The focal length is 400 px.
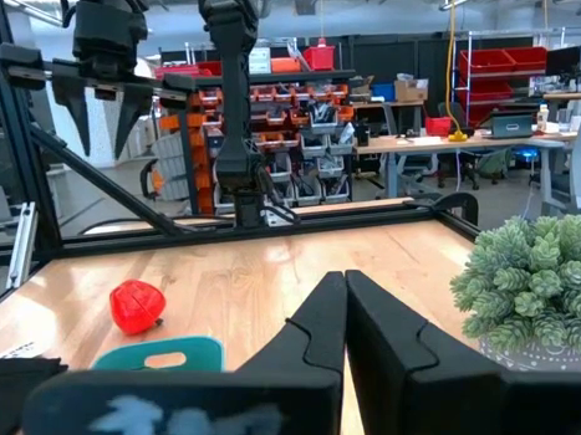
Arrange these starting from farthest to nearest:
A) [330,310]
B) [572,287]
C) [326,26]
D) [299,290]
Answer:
1. [326,26]
2. [299,290]
3. [572,287]
4. [330,310]

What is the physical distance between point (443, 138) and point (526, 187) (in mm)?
1842

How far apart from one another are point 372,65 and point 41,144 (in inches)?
142.16

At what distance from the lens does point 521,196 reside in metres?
3.52

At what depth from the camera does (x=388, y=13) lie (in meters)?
4.31

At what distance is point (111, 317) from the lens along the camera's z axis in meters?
0.50

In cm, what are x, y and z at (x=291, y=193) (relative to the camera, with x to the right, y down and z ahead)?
(0.9, -14.0, 232.9)

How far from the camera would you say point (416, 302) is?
47.9 cm

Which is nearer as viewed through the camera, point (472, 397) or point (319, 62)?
point (472, 397)

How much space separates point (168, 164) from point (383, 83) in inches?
87.47

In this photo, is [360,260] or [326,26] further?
[326,26]

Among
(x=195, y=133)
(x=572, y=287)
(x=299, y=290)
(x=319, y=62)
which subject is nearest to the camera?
(x=572, y=287)

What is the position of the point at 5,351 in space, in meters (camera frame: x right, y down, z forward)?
(-0.305, 0.143, 0.438)

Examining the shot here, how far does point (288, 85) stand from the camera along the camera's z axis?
2.19 metres

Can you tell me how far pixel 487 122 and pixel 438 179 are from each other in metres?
1.19

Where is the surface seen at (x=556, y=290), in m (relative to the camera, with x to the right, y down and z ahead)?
(0.183, 0.050, 0.269)

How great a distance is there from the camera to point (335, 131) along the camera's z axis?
7.267 feet

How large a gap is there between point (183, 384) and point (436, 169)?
390.3cm

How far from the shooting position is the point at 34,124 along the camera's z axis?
648 millimetres

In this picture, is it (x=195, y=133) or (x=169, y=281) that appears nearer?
(x=169, y=281)

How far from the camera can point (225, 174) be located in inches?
27.86

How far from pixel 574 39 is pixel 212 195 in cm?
435.1

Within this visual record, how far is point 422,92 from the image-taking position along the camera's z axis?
3.55 metres
